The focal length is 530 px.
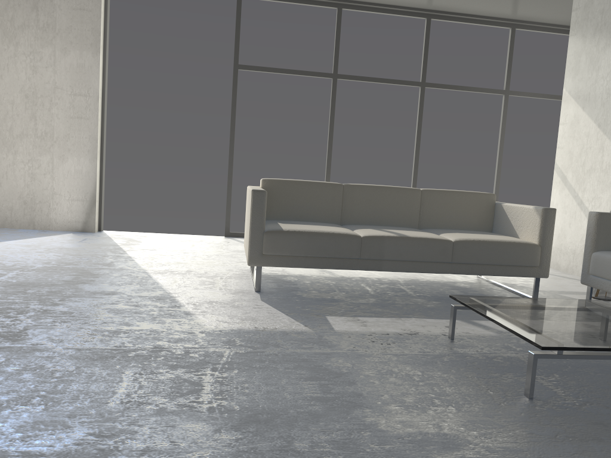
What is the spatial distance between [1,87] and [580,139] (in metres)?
5.22

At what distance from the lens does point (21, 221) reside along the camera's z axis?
507 cm

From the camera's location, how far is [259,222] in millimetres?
3014

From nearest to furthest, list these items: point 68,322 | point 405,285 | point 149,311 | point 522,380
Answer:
point 522,380
point 68,322
point 149,311
point 405,285

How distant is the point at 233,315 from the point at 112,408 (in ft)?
3.53

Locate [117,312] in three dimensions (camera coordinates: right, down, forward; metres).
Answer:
(-0.87, 0.39, 2.46)

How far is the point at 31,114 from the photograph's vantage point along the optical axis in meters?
4.98

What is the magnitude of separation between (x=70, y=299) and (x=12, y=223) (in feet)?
9.74

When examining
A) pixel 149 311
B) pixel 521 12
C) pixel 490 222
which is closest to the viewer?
pixel 149 311

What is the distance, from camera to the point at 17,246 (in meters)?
4.07

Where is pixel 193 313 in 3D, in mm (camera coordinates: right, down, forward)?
(-534, 404, 2512)

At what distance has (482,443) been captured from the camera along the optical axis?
1.43 metres

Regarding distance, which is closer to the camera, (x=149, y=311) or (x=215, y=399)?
(x=215, y=399)

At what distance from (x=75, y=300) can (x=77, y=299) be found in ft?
0.09

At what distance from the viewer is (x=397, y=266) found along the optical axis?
316cm

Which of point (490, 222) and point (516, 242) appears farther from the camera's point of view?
point (490, 222)

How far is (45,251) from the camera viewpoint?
392 cm

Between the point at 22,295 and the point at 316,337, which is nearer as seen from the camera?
the point at 316,337

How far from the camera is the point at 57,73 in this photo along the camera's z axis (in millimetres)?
4976

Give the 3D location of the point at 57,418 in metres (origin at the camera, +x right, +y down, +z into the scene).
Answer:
(-0.66, 0.51, 1.41)

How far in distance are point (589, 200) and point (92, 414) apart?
13.8ft

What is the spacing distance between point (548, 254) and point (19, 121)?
468 cm

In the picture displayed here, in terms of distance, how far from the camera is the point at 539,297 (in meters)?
3.46
